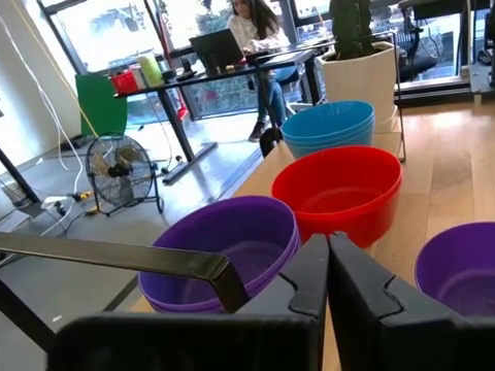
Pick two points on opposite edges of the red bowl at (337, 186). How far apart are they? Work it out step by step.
Real size ≈ 11.6 cm
Edges: (272, 190), (396, 199)
Size in pixels = √((396 − 272)² + (199 − 190)²) = 124 px
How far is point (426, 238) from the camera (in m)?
0.359
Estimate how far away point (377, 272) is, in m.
0.074
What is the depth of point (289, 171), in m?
0.348
